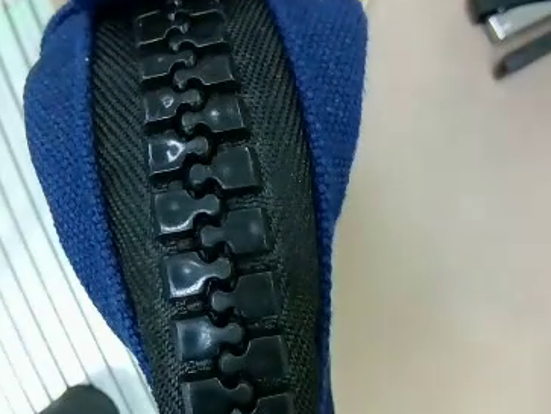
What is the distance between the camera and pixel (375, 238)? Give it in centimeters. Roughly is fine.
33
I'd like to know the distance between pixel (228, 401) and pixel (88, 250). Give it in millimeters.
27
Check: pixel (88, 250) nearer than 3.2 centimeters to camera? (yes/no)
No.
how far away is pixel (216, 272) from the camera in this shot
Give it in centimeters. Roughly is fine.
7
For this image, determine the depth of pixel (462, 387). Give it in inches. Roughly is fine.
13
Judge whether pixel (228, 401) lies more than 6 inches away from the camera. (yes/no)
No.
